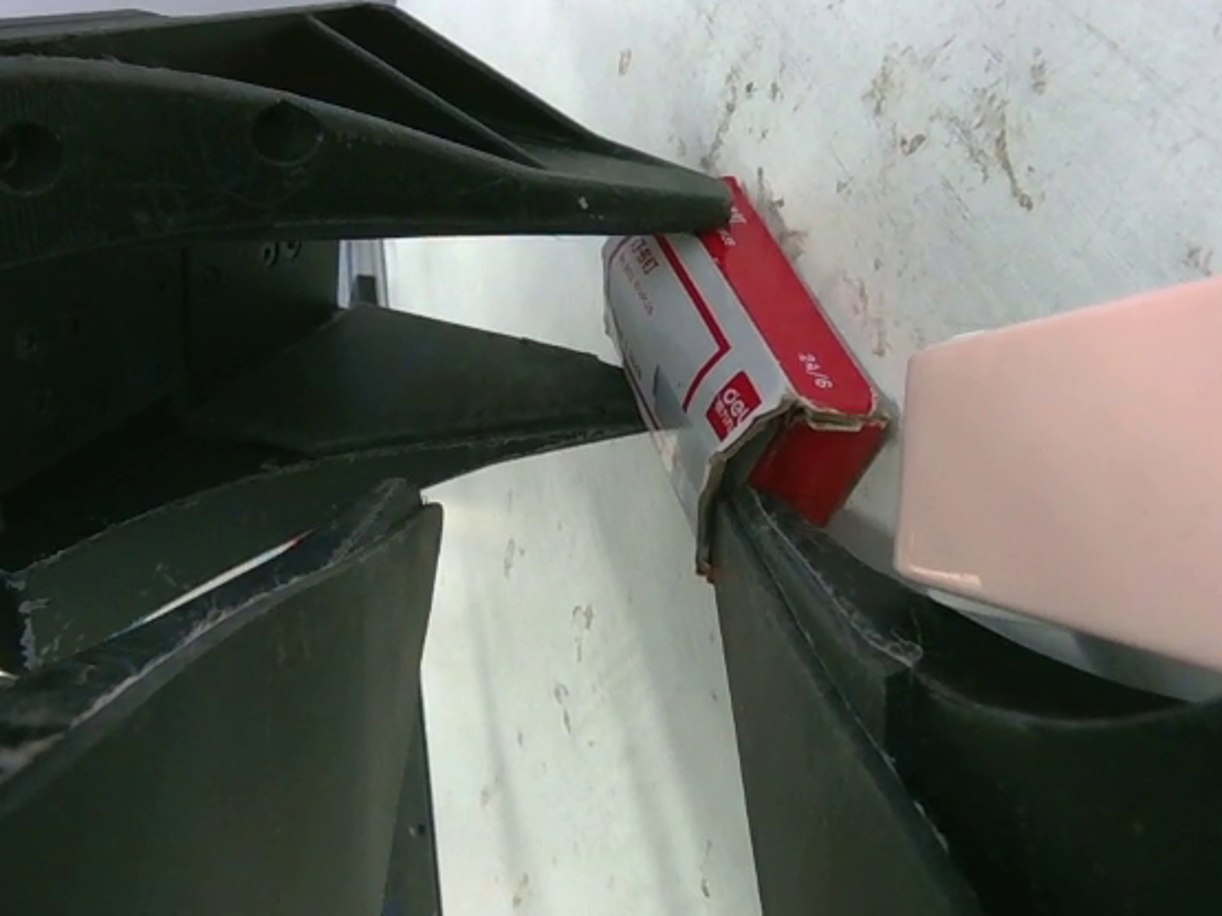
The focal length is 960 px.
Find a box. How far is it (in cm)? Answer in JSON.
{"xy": [756, 393], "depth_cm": 14.1}
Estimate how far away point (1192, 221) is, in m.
0.100
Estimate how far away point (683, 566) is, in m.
0.191
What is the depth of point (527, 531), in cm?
27.8
